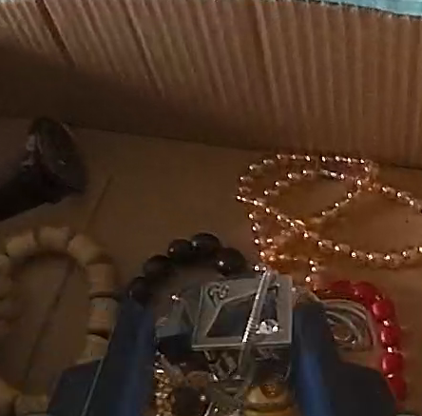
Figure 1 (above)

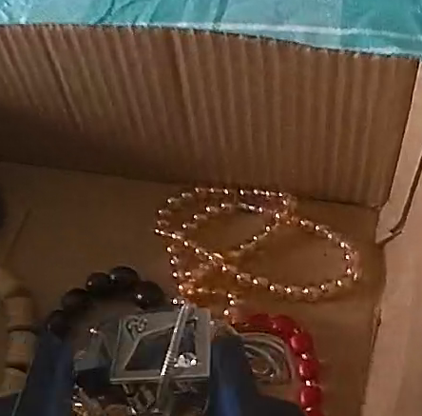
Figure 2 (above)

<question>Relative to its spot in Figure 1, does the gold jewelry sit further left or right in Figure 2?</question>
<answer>left</answer>
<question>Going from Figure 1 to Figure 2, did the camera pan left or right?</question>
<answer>right</answer>
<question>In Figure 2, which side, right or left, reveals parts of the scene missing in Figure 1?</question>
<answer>right</answer>
